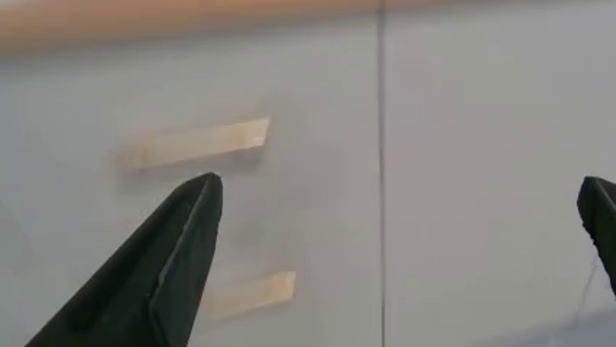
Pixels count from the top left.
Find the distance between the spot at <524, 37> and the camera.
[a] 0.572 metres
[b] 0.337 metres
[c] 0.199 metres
[a] 0.572 metres
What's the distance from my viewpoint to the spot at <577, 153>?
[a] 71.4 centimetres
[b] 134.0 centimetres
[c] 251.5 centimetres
[a] 71.4 centimetres
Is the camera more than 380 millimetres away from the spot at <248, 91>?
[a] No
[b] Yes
[b] Yes
